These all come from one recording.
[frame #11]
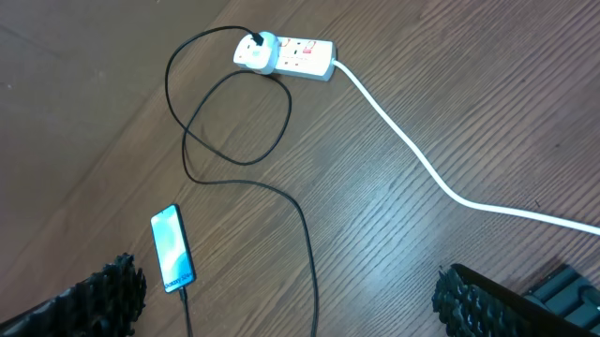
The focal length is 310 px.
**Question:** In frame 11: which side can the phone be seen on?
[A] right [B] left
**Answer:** B

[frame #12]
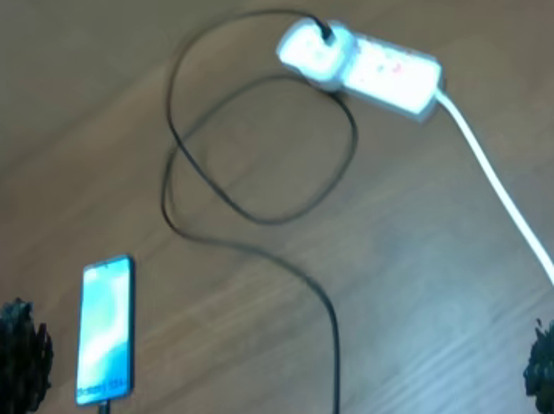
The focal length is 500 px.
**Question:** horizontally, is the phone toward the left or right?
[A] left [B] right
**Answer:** A

